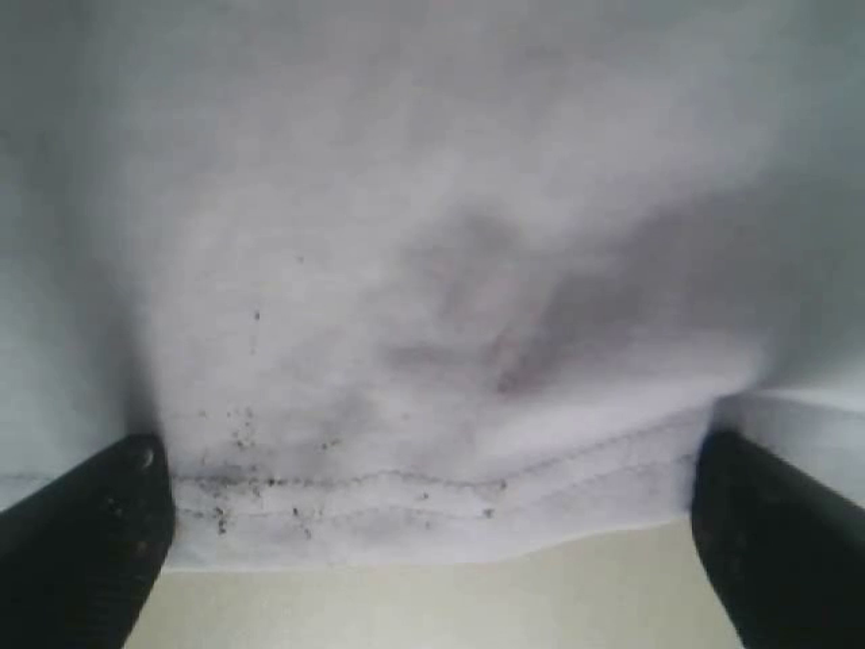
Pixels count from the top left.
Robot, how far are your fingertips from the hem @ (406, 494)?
7 mm.
